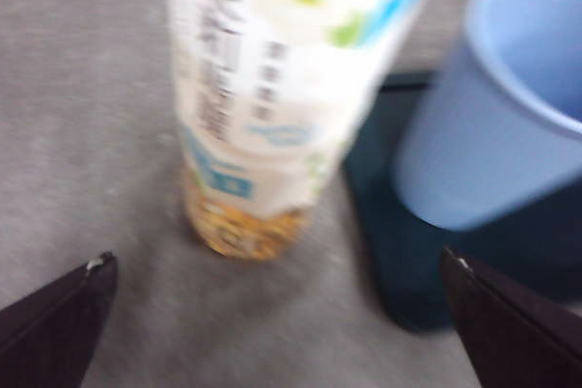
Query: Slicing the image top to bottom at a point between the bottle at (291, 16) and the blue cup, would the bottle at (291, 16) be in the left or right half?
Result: Left.
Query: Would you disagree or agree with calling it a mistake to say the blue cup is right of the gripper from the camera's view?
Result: Disagree.
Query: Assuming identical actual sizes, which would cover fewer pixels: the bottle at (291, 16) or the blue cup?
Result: The blue cup.
